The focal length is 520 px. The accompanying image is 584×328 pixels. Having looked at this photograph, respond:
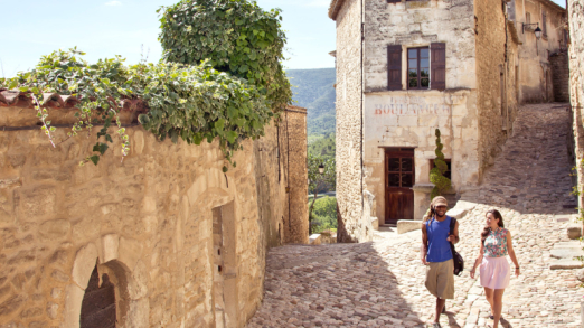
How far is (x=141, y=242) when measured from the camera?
14.4ft

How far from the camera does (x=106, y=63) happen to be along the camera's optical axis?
4.57 meters

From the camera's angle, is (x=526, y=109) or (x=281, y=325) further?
(x=526, y=109)

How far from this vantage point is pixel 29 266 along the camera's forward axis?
3334mm

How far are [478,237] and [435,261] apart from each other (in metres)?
4.43

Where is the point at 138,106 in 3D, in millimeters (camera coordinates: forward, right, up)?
(4339, -1252, 471)

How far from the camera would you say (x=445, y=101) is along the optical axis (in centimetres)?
1416

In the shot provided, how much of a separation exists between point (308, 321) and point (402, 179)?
862 cm

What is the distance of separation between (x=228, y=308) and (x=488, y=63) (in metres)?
12.5

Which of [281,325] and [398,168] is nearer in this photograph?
[281,325]

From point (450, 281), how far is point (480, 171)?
8695 mm

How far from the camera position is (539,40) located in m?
25.7

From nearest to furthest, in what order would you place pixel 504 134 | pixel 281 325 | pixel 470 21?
pixel 281 325
pixel 470 21
pixel 504 134

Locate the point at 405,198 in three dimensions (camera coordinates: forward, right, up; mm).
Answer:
(14705, 3288, -998)

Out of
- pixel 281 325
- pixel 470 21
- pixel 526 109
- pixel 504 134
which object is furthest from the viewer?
pixel 526 109

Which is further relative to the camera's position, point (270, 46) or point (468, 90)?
point (468, 90)

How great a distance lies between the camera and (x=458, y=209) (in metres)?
12.1

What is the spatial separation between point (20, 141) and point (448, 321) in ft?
17.9

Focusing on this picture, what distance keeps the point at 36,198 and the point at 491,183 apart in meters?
13.1

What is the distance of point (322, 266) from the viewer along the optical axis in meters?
9.21

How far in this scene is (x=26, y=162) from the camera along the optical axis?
3307 mm

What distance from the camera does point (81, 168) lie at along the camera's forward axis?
12.2 ft

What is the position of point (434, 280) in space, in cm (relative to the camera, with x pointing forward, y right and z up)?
(642, 180, -147)
